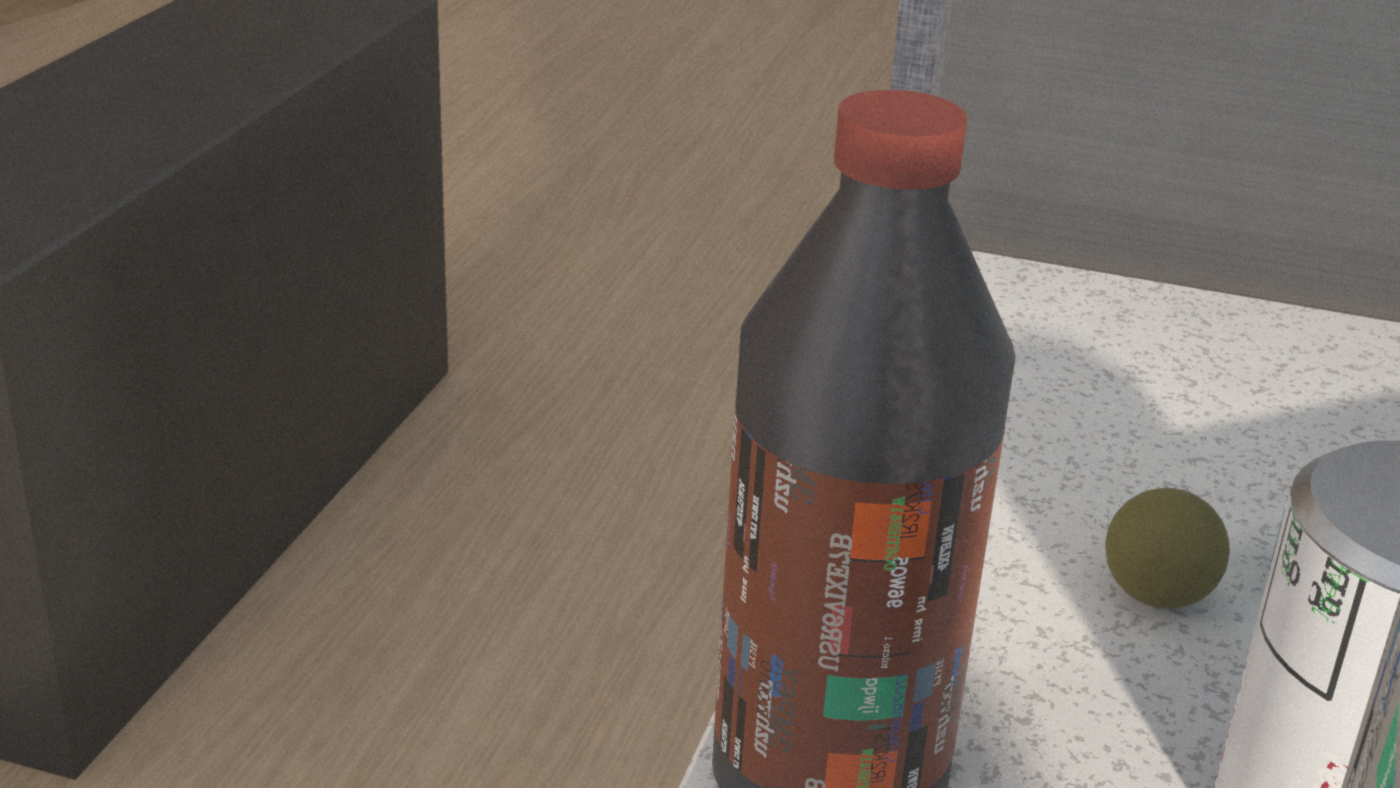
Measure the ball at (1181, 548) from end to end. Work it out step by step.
Actual span ≈ 3.9 cm
Edges: (1105, 548), (1229, 548)
Span in the image = 1229 - 1105 = 124 px
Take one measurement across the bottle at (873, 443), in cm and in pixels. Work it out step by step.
Actual span ≈ 6.6 cm
Edges: (733, 433), (1000, 452)
Span in the image = √((1000 - 733)² + (452 - 433)²) = 268 px
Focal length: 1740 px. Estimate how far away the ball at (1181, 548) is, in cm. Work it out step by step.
Depth = focal length × actual span / span in the image = 1740 × 3.9 / 124 = 54.7 cm
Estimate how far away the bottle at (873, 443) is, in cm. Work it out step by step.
Depth = focal length × actual span / span in the image = 1740 × 6.6 / 268 = 42.9 cm
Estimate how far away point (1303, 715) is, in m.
0.443
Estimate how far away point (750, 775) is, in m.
0.476
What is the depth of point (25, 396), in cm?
134.7
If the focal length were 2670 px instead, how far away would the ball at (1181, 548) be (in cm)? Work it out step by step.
Depth = focal length × actual span / span in the image = 2670 × 3.9 / 124 = 84.0 cm
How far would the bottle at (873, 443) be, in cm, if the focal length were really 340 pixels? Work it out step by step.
Depth = focal length × actual span / span in the image = 340 × 6.6 / 268 = 8.4 cm
